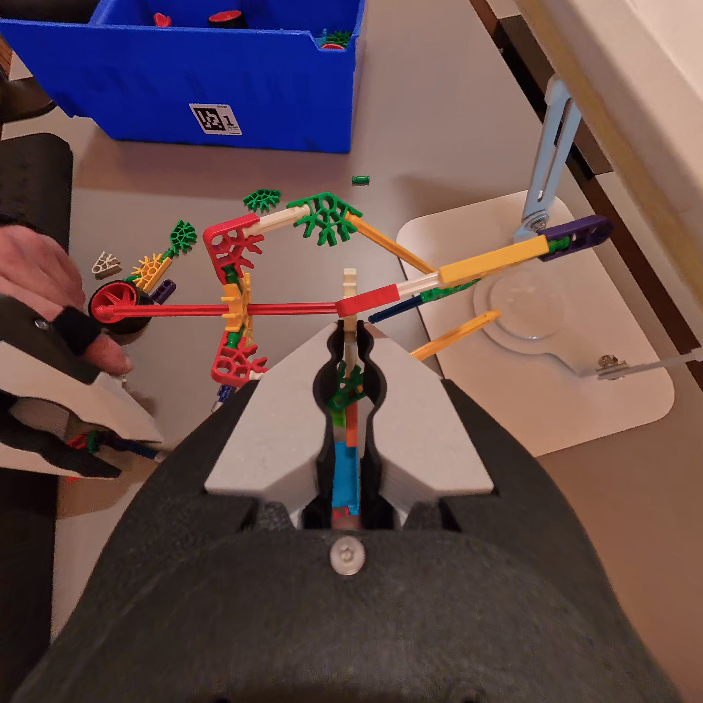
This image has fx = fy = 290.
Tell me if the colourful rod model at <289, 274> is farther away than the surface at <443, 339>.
yes
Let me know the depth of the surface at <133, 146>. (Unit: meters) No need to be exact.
about 0.32 meters
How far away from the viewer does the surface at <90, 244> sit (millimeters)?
about 288 millimeters
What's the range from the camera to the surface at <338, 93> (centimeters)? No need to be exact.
about 25 centimeters
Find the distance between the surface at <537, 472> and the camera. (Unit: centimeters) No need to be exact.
about 7 centimeters
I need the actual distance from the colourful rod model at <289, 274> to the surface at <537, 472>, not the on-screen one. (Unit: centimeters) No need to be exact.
about 25 centimeters
